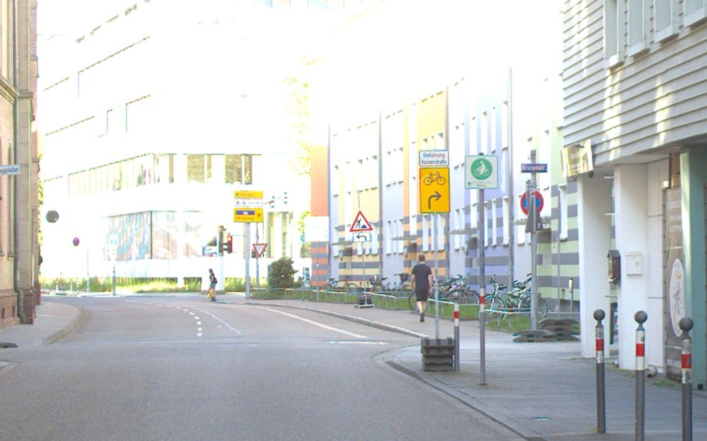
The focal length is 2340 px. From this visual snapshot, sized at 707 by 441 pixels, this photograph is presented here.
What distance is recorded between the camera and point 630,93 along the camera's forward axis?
33.1m

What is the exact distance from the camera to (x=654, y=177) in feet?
109

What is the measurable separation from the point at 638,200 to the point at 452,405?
8.42 metres

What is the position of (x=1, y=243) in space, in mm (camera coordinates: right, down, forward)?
(-7662, 503, 51088)

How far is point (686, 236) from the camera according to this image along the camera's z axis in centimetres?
3075

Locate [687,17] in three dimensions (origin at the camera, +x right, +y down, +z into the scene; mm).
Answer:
(4163, -2519, 29080)

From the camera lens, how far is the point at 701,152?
29.0m

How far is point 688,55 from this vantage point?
1138 inches

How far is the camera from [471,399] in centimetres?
2719

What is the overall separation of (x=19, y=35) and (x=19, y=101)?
1.62 m

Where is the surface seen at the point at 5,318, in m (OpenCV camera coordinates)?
(-7.55, 2.11, 50.94)

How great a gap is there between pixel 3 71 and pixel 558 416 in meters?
29.2

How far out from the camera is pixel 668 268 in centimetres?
3328

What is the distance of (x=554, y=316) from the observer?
55622 millimetres

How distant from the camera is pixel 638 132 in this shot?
1274 inches
